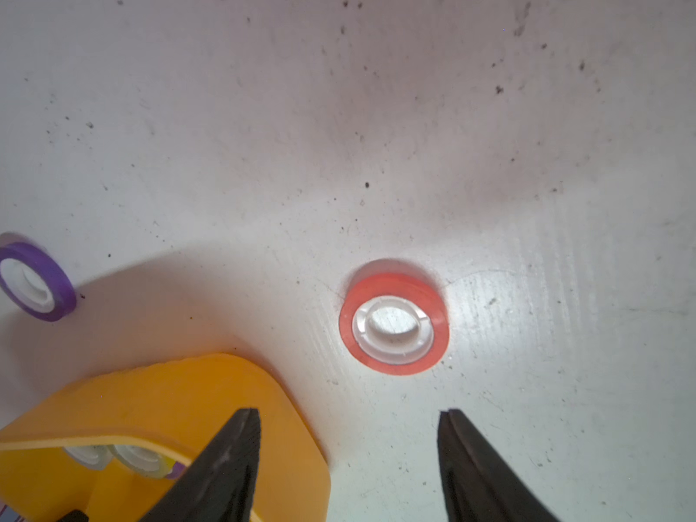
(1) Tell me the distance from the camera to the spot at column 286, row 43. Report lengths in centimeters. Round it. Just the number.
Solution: 11
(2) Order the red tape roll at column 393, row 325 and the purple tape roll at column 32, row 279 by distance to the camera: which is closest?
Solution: red tape roll
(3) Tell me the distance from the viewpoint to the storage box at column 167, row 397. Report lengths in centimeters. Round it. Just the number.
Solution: 16
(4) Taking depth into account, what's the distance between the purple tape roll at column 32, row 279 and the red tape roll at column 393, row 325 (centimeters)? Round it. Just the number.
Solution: 25
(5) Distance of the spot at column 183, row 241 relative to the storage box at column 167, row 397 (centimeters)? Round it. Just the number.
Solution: 8
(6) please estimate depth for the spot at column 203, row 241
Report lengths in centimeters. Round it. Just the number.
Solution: 16
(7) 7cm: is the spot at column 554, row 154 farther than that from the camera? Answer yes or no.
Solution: Yes.
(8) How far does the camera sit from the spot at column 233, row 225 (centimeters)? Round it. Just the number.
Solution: 15
